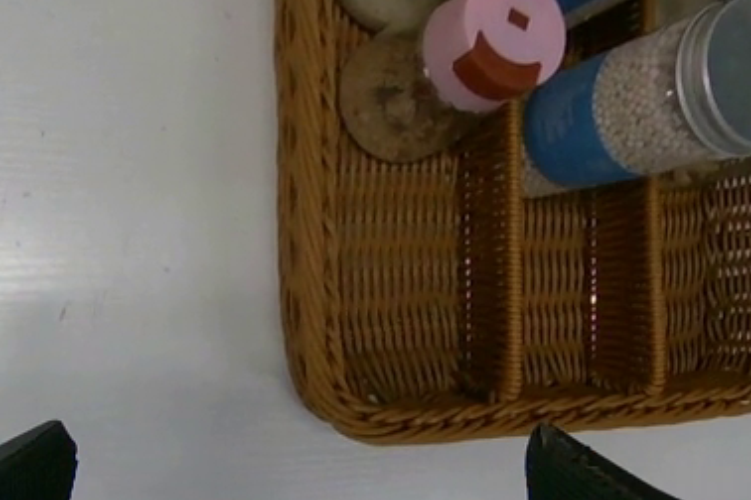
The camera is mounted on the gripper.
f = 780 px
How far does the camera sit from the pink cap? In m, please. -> 0.295 meters
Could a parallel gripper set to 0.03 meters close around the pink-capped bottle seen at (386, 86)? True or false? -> false
